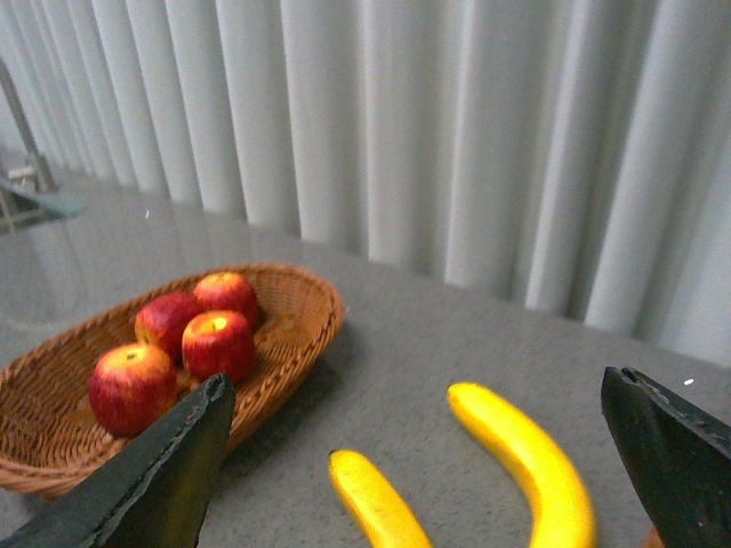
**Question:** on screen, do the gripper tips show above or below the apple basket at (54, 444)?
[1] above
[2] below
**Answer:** [1] above

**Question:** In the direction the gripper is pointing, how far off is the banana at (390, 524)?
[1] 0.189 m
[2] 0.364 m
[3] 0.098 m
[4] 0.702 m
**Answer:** [3] 0.098 m

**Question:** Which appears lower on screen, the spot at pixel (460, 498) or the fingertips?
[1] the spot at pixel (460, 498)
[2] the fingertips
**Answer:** [1] the spot at pixel (460, 498)

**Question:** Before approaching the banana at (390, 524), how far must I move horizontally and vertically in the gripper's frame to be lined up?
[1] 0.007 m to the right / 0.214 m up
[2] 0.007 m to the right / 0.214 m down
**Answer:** [2] 0.007 m to the right / 0.214 m down

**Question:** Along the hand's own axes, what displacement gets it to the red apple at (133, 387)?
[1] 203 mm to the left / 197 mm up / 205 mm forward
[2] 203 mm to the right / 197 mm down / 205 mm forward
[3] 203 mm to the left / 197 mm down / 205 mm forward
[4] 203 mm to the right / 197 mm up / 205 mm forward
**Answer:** [3] 203 mm to the left / 197 mm down / 205 mm forward

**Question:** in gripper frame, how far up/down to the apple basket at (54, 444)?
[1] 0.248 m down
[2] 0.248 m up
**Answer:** [1] 0.248 m down

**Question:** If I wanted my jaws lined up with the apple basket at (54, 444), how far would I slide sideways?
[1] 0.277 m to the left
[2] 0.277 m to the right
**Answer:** [1] 0.277 m to the left

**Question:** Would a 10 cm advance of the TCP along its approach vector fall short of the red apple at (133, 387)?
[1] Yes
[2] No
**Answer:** [1] Yes

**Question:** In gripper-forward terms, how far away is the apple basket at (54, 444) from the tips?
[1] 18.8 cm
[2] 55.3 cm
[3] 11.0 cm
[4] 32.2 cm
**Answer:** [1] 18.8 cm

